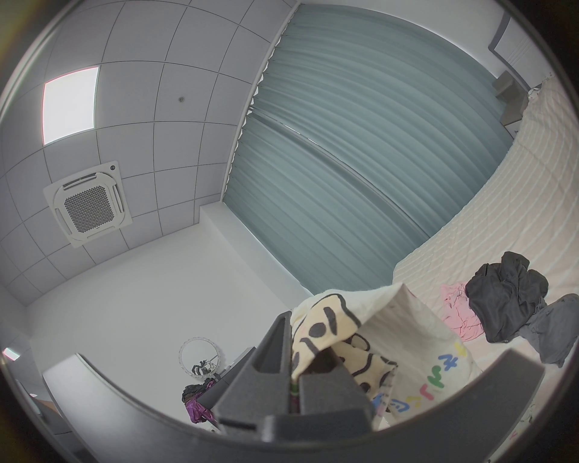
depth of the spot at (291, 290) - 7.1 feet
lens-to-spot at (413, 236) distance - 4.0 feet
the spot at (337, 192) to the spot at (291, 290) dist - 4.8 feet
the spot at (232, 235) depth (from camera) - 7.8 feet
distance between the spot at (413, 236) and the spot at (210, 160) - 8.7 feet
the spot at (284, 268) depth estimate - 7.8 feet
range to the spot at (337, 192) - 5.1 feet
